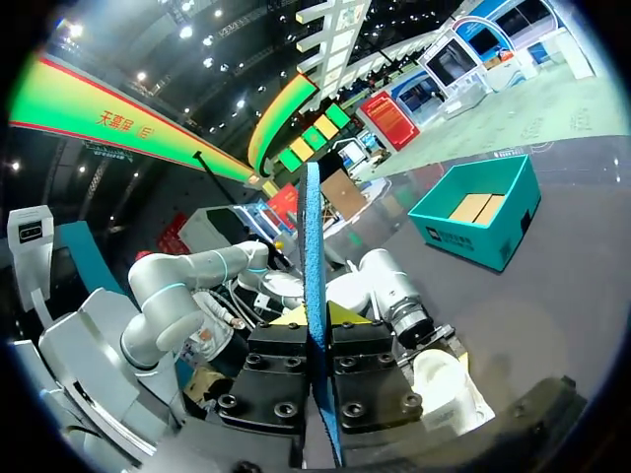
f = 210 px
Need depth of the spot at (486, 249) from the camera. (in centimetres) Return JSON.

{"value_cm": 36.3}

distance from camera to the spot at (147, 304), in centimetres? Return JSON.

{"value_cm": 28.0}

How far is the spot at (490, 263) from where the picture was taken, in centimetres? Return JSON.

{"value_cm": 37.2}

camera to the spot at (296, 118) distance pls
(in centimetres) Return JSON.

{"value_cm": 752.5}

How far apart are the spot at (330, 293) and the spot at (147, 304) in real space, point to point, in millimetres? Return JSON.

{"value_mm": 405}

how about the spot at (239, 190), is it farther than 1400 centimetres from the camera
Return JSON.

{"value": false}

